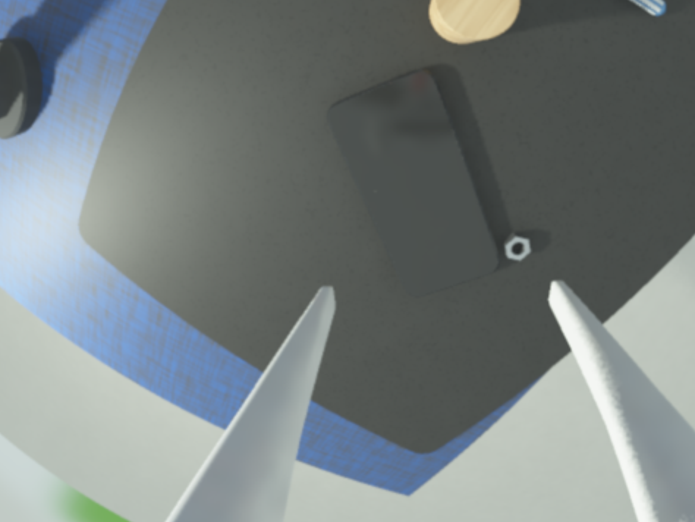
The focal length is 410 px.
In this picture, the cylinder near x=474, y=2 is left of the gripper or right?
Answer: Horizontally, the cylinder near x=474, y=2 is offset from the gripper to the right.
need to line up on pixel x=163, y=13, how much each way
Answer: Pointing the fingers straight at pixel x=163, y=13 calls for a shift of 0.179 meters to the left and 0.129 meters up.
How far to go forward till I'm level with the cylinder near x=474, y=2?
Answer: The fingertips would come level with the cylinder near x=474, y=2 after a forward move of 0.059 meters.
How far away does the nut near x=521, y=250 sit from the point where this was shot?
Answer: The z-distance from the camera to the nut near x=521, y=250 is 0.277 meters.
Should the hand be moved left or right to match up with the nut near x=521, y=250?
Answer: To bring the tool in line with the nut near x=521, y=250, nudge it right.
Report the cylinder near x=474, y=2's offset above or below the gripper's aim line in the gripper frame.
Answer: The up/down move of the end effector in its own frame that lines it up with the cylinder near x=474, y=2 is 0.110 meters up.
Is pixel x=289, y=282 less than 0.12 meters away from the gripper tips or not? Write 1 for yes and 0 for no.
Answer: 0
